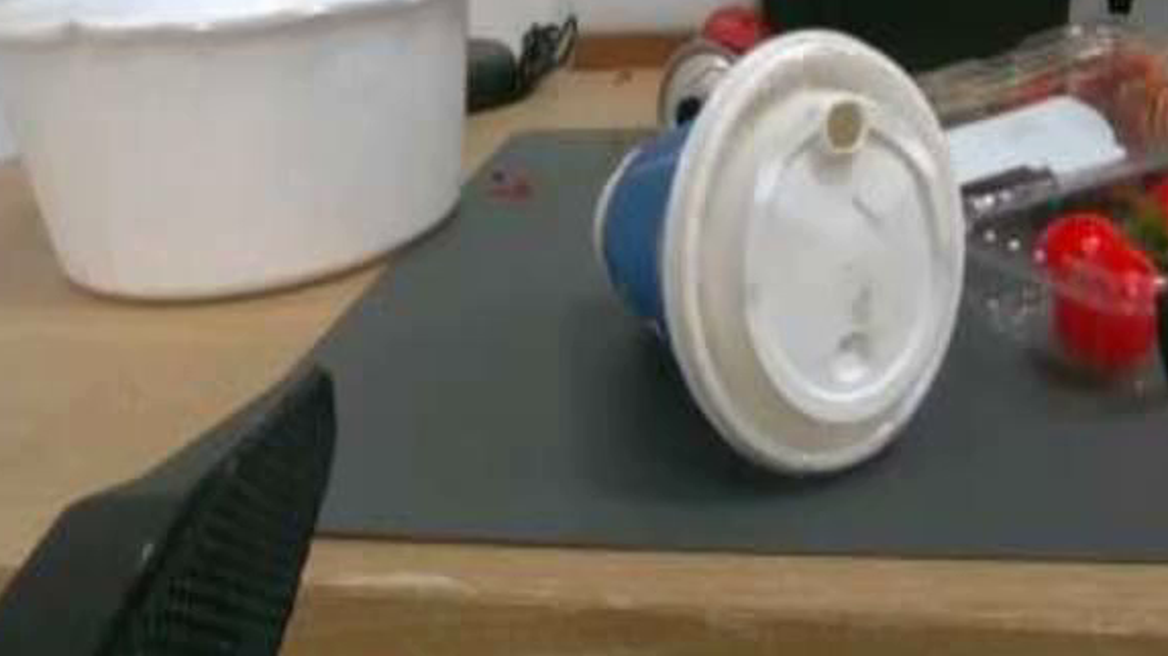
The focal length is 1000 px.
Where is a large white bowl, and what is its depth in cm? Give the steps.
Position in the image: (229, 113)
Edge pixels: (19, 158), (465, 98)
Apparent size = √((465 − 19)² + (158 − 98)²) = 450 px
Physical size ≈ 18.4 cm
Depth = focal length × physical size ÷ apparent size = 1000 × 18.4 ÷ 450 = 40.9 cm
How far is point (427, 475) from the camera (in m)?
0.287
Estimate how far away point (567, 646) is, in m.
0.238
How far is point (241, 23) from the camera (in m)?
0.370
